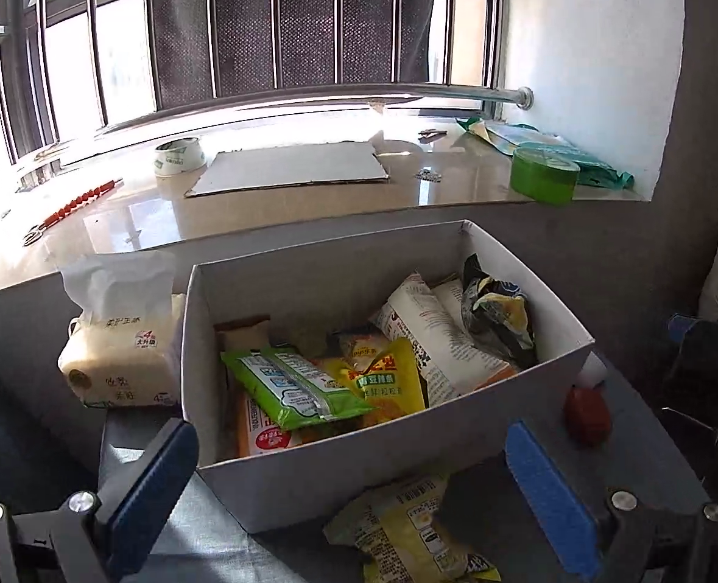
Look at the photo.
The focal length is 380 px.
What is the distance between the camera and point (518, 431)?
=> Close to 9.7 cm.
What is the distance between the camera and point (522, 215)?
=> Close to 46.8 cm.
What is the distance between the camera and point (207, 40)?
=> Close to 57.9 cm.
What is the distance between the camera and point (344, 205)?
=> Close to 42.4 cm.
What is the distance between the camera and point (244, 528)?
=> Close to 22.5 cm.
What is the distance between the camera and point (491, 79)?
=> Close to 83.0 cm.
